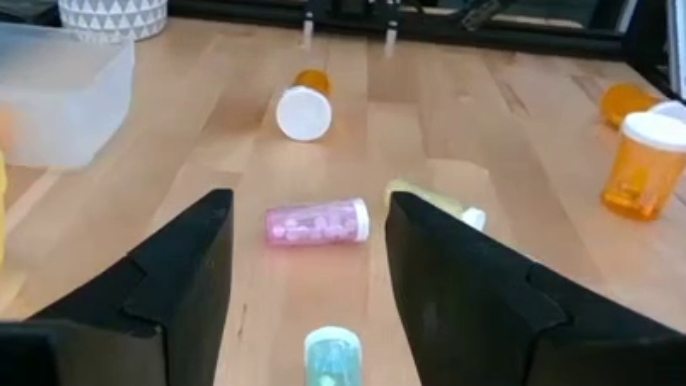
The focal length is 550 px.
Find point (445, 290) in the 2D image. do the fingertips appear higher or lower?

Higher.

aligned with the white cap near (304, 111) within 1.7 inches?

No.

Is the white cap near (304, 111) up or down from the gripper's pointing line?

Down.

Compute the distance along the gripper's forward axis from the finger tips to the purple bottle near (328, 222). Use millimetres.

Around 203 millimetres.

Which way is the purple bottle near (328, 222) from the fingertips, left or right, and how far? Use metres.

Right: 0.030 metres.

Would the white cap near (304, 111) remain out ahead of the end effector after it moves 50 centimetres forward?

No.

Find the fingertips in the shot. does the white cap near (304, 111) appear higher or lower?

Higher.

